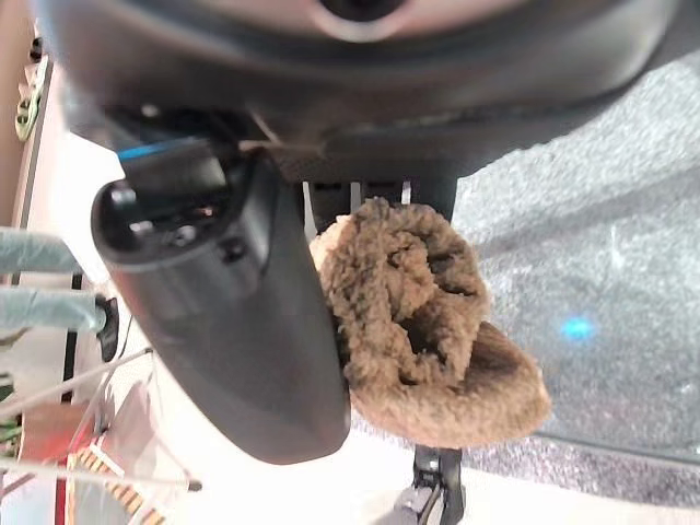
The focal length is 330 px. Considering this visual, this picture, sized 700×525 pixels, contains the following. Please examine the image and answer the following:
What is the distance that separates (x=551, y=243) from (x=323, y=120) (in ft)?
1.584

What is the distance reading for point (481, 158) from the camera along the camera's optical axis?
0.214ft

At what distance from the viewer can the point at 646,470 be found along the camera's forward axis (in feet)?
1.151

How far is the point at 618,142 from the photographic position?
1.357 ft

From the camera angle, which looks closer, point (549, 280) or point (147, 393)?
point (549, 280)

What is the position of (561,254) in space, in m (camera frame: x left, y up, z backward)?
(-0.282, 0.022, -0.436)

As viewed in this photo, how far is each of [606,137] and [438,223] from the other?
0.481m

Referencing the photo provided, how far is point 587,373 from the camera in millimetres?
394

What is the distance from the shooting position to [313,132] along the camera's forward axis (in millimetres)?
54

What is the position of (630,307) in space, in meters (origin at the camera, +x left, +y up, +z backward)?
(-0.328, -0.043, -0.382)

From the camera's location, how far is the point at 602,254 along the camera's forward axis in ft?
1.343

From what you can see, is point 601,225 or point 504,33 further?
point 601,225

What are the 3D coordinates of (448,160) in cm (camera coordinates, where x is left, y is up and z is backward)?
(-2.1, 2.3, -6.8)

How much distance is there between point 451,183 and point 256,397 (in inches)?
3.19

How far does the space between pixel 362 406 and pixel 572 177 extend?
49.5 centimetres

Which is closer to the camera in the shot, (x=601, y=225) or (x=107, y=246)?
(x=107, y=246)

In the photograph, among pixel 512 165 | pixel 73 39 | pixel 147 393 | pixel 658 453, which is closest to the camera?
pixel 73 39

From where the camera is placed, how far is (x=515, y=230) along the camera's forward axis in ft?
1.564

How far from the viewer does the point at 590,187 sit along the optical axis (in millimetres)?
428

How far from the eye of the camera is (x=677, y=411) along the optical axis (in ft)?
1.108

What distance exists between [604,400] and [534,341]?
95 millimetres

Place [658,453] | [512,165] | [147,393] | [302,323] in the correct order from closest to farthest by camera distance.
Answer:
[302,323]
[658,453]
[512,165]
[147,393]

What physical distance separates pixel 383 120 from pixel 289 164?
0.029 m
